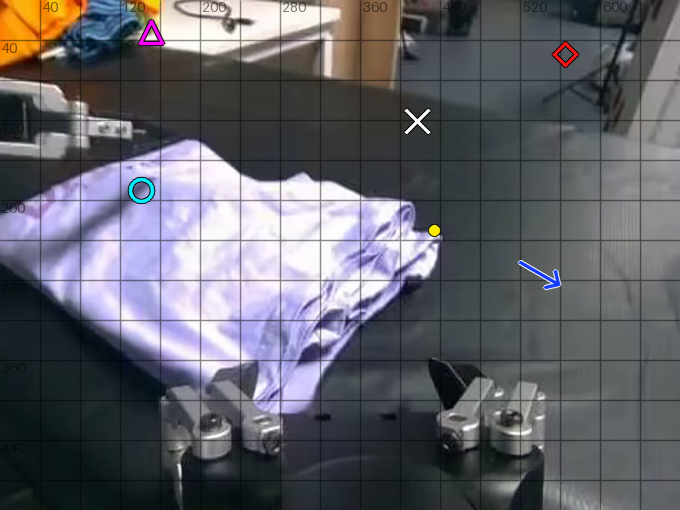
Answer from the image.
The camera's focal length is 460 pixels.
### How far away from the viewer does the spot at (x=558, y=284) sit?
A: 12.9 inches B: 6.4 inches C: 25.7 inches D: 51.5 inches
A: 12.9 inches

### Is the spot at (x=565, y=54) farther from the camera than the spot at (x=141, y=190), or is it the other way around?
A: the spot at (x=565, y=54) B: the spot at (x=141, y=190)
A: the spot at (x=565, y=54)

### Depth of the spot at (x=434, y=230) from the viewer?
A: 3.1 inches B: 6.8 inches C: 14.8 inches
C: 14.8 inches

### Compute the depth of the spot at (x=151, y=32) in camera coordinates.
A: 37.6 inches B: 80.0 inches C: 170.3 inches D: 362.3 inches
A: 37.6 inches

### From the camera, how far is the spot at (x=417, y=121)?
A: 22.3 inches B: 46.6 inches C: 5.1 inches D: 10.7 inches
A: 22.3 inches

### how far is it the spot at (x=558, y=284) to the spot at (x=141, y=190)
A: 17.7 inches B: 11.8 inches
B: 11.8 inches

